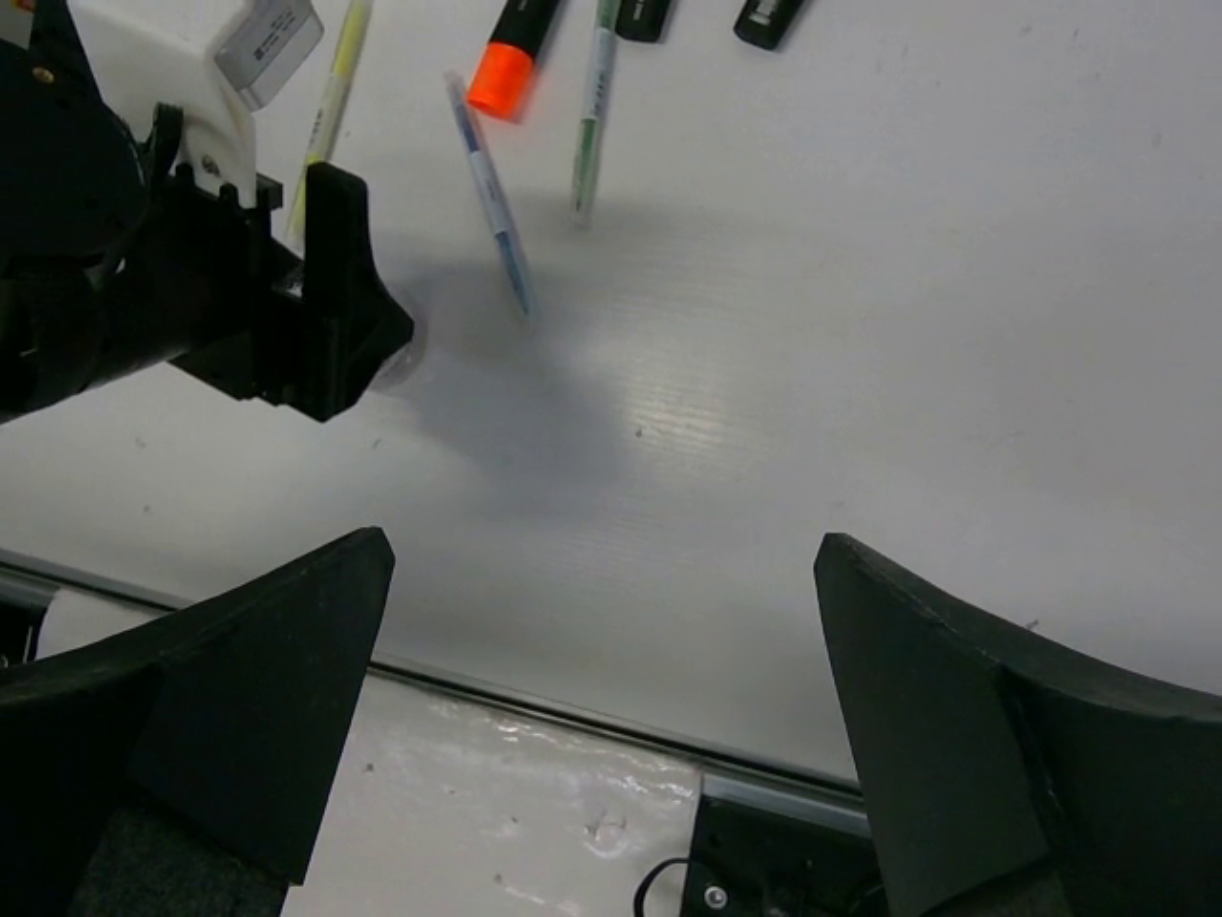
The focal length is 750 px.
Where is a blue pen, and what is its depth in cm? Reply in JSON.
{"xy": [489, 190], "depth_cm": 39.0}
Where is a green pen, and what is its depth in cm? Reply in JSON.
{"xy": [592, 86], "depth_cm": 37.6}
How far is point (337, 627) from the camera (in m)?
0.125
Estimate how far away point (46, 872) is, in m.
0.067
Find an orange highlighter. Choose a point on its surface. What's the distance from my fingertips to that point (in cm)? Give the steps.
Where the fingertips would meet: pixel (598, 549), depth ≈ 14.9 cm
Orange highlighter: pixel (506, 67), depth ≈ 38.3 cm
Ahead = object depth − fingertip depth = 38.3 − 14.9 = 23.4 cm
Right of the fingertips ≈ -5.6 cm
Down from the fingertips ≈ -21.7 cm
Straight-line distance = √(ahead² + right² + down²) = √(23.4² + (-5.6)² + (-21.7)²) = 32.4 cm
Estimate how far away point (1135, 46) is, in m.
0.319
